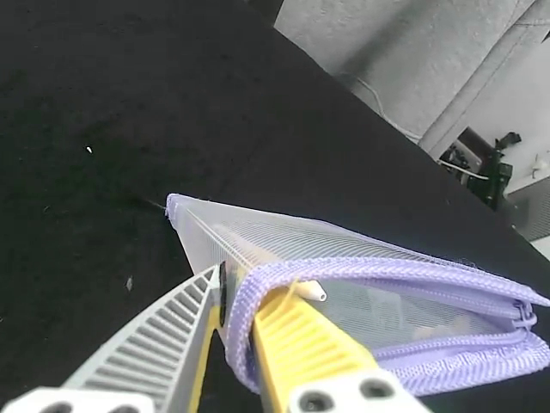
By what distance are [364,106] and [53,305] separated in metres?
0.352

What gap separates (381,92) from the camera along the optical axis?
600 millimetres

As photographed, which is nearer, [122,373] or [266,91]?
[122,373]

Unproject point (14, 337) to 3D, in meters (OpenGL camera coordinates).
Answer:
(-0.146, -0.079, -0.227)

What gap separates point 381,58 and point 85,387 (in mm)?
593

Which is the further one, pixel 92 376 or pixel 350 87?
pixel 350 87

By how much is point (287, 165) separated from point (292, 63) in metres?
0.129

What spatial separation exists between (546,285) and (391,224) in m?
0.207

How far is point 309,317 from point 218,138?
26.2 cm

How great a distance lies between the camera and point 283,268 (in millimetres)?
109

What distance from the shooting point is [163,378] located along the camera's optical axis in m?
0.082

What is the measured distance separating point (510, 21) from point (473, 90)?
0.323ft

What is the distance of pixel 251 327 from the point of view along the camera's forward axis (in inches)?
4.21

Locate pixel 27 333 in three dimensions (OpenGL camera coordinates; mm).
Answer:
(-140, -78, -230)

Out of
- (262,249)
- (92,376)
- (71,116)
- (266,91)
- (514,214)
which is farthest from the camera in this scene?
(514,214)

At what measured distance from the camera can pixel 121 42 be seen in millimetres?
342

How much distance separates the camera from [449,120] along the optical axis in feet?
1.939

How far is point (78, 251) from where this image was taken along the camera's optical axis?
260 millimetres

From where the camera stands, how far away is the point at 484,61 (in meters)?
0.529

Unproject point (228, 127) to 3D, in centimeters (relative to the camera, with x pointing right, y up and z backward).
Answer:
(-3.3, 6.6, -35.0)

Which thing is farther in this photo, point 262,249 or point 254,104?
point 254,104

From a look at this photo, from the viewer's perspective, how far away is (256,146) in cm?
35.4

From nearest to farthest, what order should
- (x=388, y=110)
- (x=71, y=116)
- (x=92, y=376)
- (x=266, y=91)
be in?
(x=92, y=376)
(x=71, y=116)
(x=266, y=91)
(x=388, y=110)
